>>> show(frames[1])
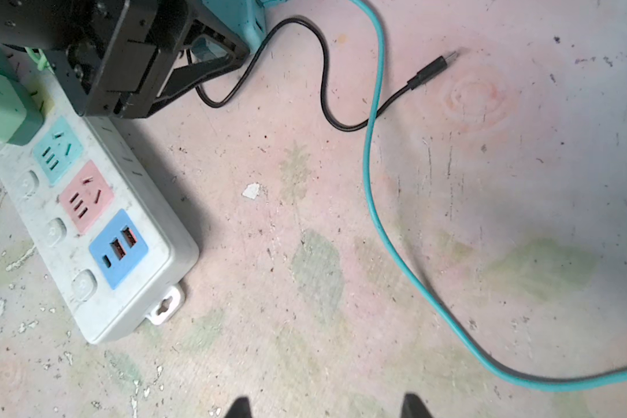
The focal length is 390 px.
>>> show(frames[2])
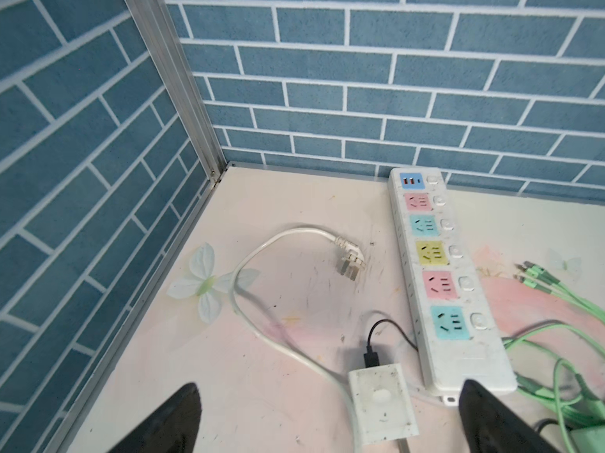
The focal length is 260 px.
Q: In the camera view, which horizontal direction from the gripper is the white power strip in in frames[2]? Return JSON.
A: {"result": "right"}
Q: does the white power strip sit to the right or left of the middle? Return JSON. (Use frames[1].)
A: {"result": "left"}
